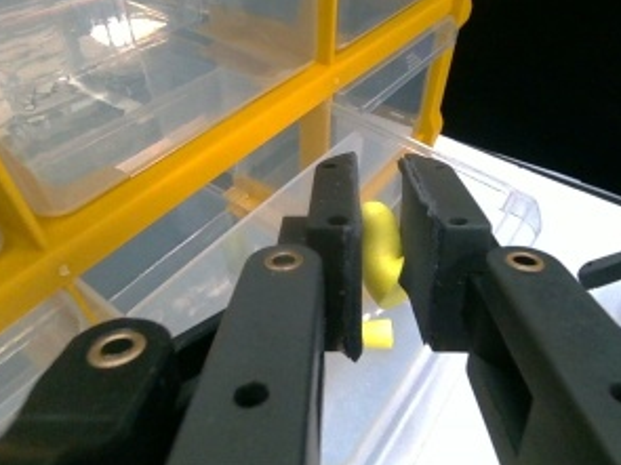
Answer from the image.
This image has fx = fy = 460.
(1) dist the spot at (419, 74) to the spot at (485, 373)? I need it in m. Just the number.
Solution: 0.228
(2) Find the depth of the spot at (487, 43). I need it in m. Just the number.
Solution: 1.128
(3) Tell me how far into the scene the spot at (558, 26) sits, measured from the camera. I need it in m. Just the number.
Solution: 1.021
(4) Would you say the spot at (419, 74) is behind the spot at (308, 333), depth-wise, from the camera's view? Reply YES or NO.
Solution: YES
